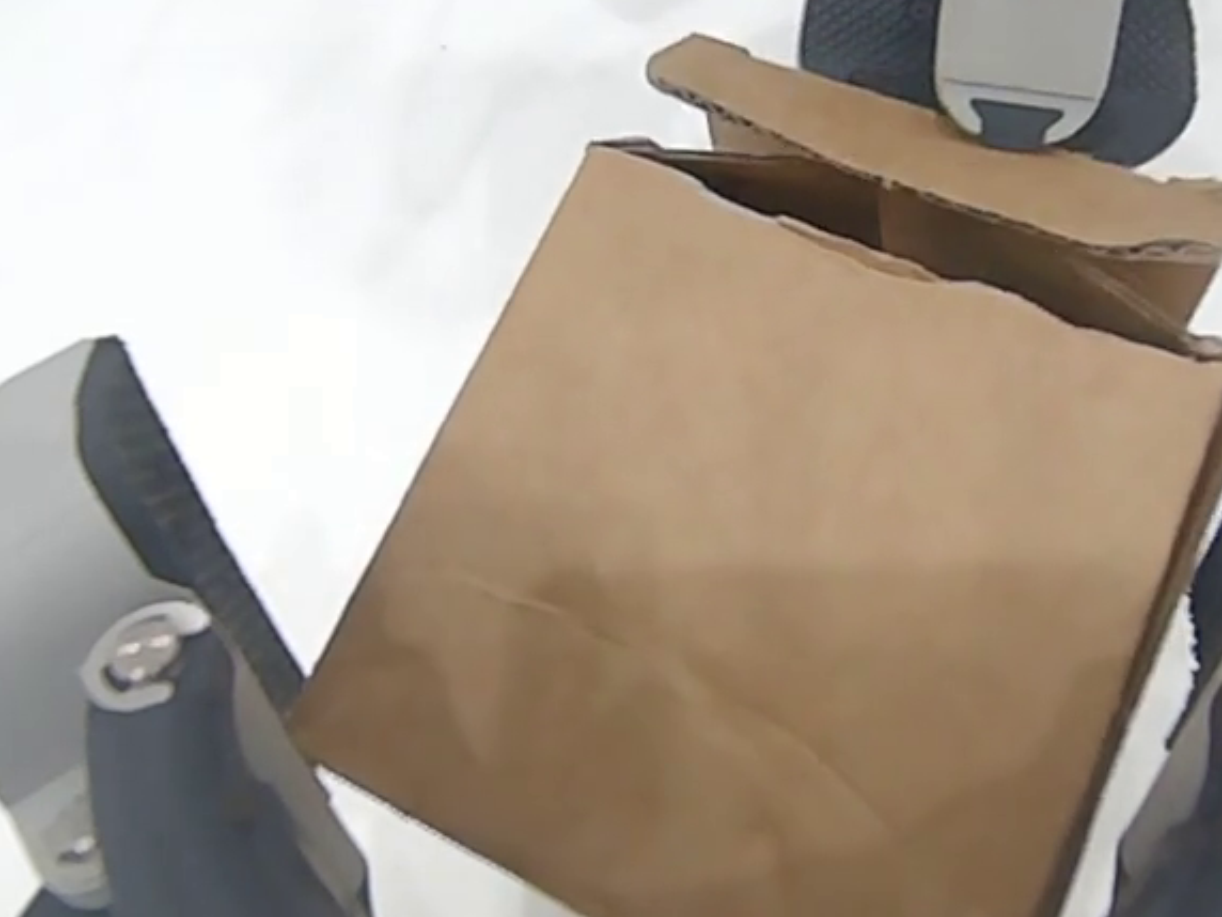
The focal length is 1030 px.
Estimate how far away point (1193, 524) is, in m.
0.107
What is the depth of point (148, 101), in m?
0.256
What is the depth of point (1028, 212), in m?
0.120
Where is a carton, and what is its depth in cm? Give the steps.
Pixel: (768, 599)
Endpoints: (491, 335), (1142, 677)
Size in the image = √((1142 − 491)² + (677 − 335)²) = 735 px
Actual size ≈ 8.2 cm
Distance from the camera = focal length × actual size / size in the image = 1030 × 8.2 / 735 = 11.5 cm
